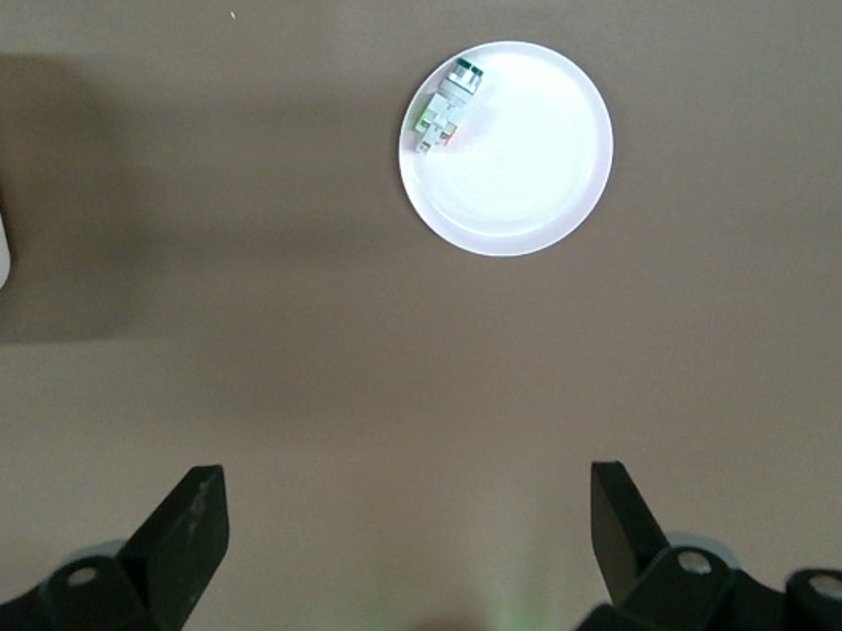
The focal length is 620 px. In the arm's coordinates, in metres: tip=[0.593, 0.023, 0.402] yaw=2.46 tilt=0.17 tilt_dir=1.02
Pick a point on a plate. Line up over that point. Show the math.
Plate: at (534, 176)
Where the gripper would land: (421, 189)
Gap right in the image: about 0.100 m
Gap up in the image: about 0.009 m
Image right, in the arm's axes = (cos(yaw), sin(yaw)) = (cos(2.46), sin(2.46)) = (-0.777, 0.630)
Image up, in the arm's axes = (-sin(yaw), cos(yaw)) = (-0.630, -0.777)
Move = gap right * image right + gap up * image up = 0.100 * (-0.777, 0.630) + 0.009 * (-0.630, -0.777) = (-0.083, 0.056) m
New position = tip + move = (0.593, 0.023) + (-0.083, 0.056) = (0.510, 0.079) m
Distance to move = sqrt((-0.083)^2 + 0.056^2) = 0.100 m
Lined up before the move (within 0.02 m)? 0.100 >= 0.02, so no
